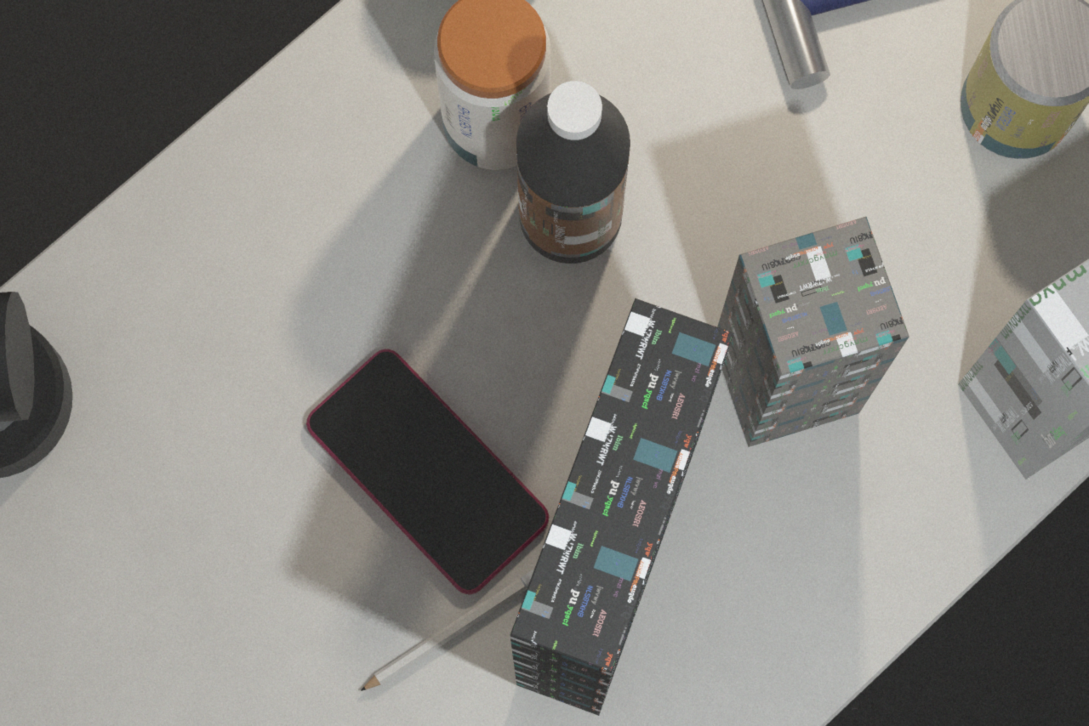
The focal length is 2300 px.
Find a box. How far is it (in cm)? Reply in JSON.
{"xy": [616, 506], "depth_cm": 114.1}
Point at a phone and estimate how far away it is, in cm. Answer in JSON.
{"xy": [428, 471], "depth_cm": 142.2}
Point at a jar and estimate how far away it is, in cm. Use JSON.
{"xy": [490, 76], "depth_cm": 133.4}
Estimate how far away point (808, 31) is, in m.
1.470
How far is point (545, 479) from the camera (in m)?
1.429
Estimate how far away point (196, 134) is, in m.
1.480
